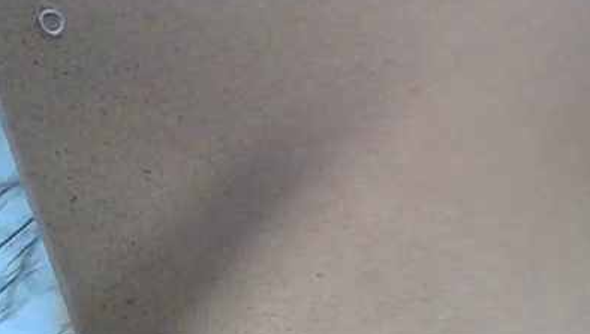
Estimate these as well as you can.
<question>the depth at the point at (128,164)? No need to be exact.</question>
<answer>Approximately 6 in</answer>
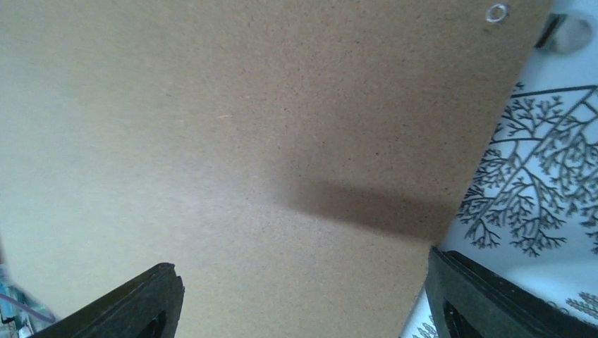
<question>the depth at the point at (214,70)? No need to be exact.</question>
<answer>Approximately 5 in</answer>
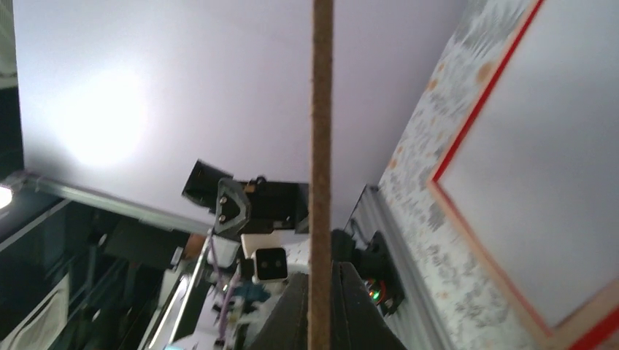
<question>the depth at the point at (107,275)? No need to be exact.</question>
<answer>Approximately 164 in</answer>
